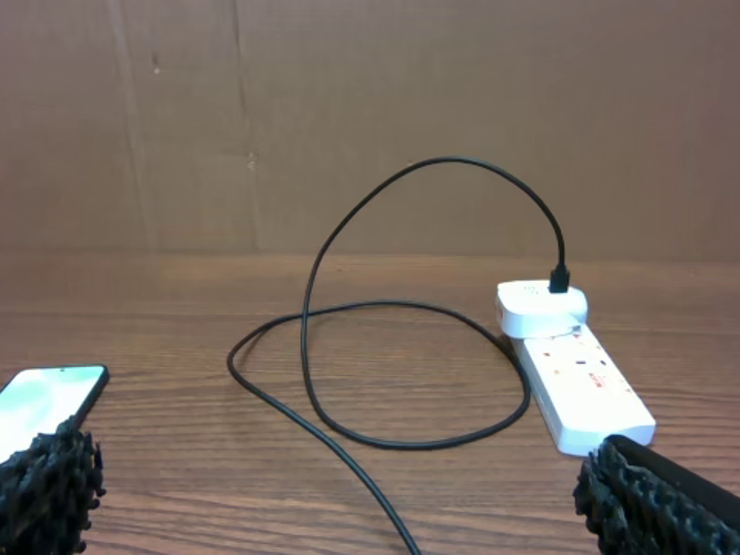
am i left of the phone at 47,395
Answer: no
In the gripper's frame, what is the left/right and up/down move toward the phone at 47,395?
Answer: left by 9.3 inches, down by 6.7 inches
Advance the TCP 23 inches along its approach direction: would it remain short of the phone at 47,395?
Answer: no
